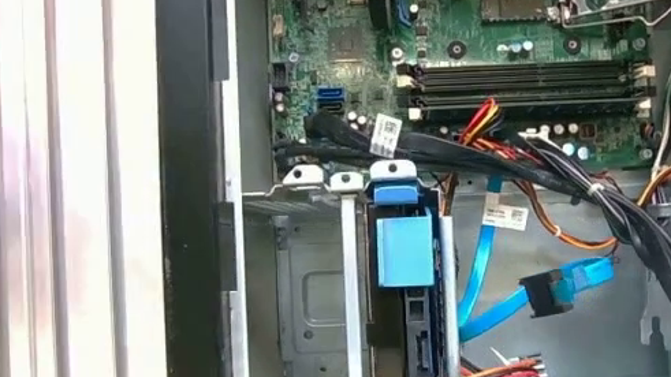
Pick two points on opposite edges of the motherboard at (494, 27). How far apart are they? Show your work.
True size: about 24.3 cm
Edges: (271, 27), (645, 27)
Size in pixels = 645 - 271 = 374 px
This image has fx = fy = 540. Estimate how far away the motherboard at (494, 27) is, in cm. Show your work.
Depth = focal length * true size / size in pixels = 540 * 24.3 / 374 = 35.1 cm
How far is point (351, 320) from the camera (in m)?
0.21
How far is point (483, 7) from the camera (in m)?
0.35
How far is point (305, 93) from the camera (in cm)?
35.1
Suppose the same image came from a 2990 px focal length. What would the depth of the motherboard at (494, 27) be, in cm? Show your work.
Depth = focal length * true size / size in pixels = 2990 * 24.3 / 374 = 194.3 cm
